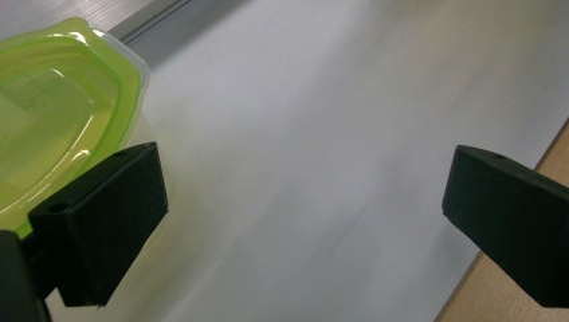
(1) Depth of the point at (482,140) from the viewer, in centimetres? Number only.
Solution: 14.0
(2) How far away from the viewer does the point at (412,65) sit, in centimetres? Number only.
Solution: 16.8
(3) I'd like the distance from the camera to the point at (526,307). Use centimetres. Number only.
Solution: 10.8
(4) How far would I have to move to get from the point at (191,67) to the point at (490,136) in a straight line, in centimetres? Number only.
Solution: 17.7
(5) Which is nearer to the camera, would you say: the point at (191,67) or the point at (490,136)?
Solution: point at (490,136)
